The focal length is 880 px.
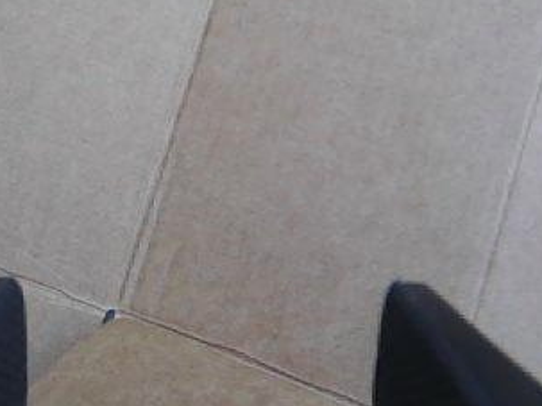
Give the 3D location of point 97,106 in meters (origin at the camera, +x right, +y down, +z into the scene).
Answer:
(-0.060, -0.033, 0.300)

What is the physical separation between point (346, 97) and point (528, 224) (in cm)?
7.0

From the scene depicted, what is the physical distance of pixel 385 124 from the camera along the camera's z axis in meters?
0.296

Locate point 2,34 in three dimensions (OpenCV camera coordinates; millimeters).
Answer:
(-94, -59, 301)

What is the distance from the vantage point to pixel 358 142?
0.971 ft

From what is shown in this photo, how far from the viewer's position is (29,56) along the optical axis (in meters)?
0.301

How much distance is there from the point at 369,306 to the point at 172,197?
7.3 centimetres

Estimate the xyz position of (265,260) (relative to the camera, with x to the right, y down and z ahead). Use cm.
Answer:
(-0.2, 1.9, 29.7)

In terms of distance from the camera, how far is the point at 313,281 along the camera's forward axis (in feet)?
0.970

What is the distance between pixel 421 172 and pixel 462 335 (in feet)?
0.631

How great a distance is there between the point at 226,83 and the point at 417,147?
67mm

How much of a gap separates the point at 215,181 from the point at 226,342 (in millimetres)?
53

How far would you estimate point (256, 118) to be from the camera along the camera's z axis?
29.8 cm

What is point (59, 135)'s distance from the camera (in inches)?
11.81

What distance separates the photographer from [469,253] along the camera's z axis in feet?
0.962

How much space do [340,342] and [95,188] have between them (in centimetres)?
9.6

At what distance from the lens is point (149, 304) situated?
297 millimetres

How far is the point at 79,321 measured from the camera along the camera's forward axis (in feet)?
0.981
